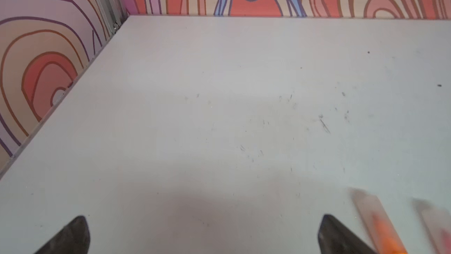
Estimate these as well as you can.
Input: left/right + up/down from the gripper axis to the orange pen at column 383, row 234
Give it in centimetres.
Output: 12.4 right / 6.2 down
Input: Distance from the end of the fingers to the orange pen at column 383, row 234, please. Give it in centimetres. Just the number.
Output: 14.4
